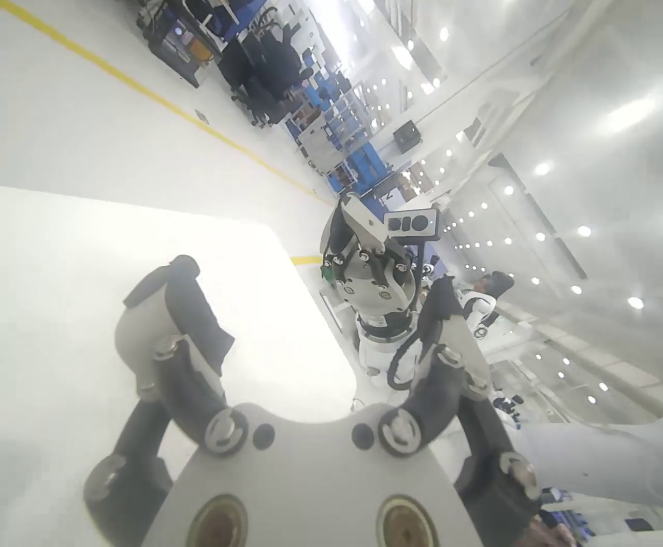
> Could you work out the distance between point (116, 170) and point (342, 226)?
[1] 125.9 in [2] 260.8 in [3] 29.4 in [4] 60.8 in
4
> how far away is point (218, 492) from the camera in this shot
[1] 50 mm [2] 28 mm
1
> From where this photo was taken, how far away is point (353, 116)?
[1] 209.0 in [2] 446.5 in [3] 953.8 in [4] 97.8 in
1
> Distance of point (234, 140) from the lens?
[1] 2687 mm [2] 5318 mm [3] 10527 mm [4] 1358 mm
1
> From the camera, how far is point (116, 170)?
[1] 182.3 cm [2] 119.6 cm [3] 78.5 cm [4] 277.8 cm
2
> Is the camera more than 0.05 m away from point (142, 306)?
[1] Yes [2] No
1
